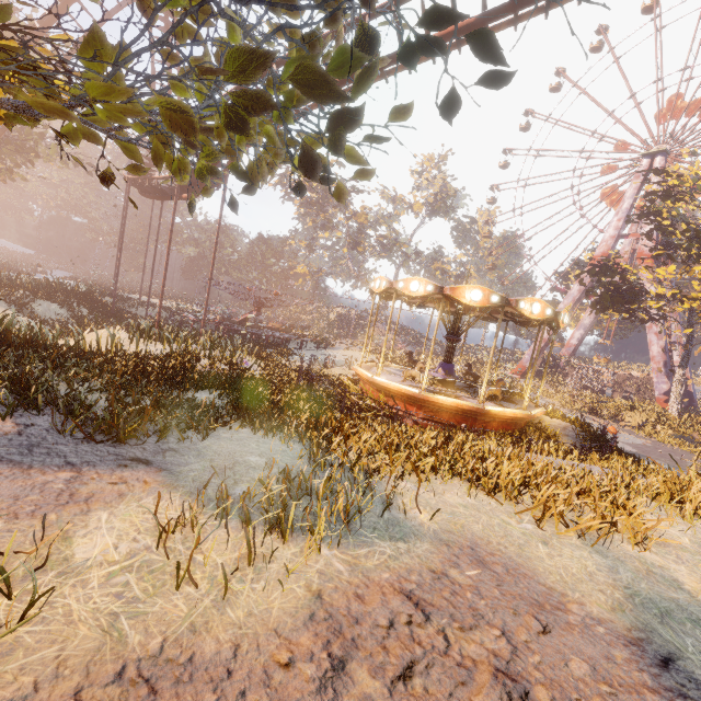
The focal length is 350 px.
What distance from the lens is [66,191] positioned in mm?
67375

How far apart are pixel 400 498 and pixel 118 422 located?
3958mm

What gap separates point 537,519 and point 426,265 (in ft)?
216

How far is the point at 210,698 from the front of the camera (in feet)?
6.17

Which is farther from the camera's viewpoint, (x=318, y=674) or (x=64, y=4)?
(x=64, y=4)

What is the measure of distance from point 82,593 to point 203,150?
2952 mm

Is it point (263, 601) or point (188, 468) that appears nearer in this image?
point (263, 601)

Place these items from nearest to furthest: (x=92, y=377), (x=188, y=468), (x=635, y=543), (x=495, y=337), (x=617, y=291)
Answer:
(x=188, y=468) → (x=635, y=543) → (x=92, y=377) → (x=495, y=337) → (x=617, y=291)

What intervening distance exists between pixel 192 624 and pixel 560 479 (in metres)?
6.11

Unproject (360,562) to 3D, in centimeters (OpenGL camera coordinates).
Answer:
(9, -191, -316)

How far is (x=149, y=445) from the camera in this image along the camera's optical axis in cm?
452

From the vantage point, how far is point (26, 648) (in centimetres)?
193

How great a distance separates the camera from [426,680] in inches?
87.0

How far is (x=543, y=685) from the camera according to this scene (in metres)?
2.34

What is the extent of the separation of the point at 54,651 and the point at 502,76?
4.00 metres

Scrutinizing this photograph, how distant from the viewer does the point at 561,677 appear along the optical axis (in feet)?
7.94

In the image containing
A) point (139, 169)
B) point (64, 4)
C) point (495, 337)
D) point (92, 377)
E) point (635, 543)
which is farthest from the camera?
point (64, 4)

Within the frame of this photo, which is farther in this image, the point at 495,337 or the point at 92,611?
the point at 495,337

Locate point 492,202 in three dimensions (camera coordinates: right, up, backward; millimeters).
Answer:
(22650, 23699, -55969)

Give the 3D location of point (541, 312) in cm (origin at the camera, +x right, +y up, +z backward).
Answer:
(626, 124, -1148)

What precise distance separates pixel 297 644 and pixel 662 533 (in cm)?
554

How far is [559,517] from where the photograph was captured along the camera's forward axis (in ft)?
15.9

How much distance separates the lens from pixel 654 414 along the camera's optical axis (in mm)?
25578
